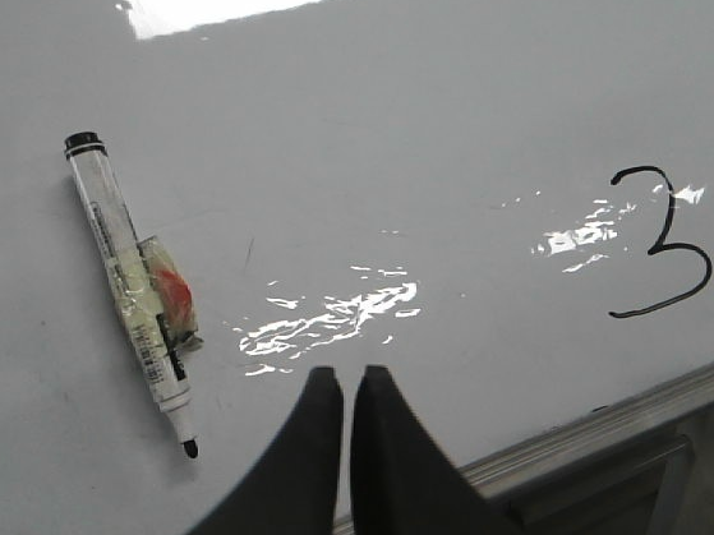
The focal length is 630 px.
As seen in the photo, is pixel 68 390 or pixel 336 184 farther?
pixel 336 184

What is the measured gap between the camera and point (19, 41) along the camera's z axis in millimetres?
269

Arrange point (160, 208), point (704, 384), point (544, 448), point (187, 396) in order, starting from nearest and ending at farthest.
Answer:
point (187, 396), point (160, 208), point (544, 448), point (704, 384)

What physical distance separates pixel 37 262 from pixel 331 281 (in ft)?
0.416

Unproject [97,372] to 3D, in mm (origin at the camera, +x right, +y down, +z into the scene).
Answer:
(-110, 44, 270)

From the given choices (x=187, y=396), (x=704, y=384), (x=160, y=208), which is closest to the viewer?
(x=187, y=396)

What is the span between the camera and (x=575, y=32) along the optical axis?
338mm

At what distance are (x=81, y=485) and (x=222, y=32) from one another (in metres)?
0.208

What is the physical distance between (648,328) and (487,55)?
0.167 m

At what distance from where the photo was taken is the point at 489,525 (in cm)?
7.0

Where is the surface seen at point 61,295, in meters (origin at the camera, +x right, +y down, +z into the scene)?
(-0.125, 0.012, 0.268)

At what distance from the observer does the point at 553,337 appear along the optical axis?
324mm

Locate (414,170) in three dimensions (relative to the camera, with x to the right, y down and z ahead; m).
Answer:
(0.029, -0.048, 0.311)

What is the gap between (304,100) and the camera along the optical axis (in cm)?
29.9

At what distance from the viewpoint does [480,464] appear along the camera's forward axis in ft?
1.014

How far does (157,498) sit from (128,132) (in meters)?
0.159

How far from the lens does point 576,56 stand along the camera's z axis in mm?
338

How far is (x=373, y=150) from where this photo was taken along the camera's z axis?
307 mm

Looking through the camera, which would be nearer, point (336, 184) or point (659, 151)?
point (336, 184)

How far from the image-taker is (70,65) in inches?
10.77

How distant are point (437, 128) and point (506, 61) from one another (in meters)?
0.055

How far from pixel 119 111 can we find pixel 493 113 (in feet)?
0.601

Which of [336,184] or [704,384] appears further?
[704,384]
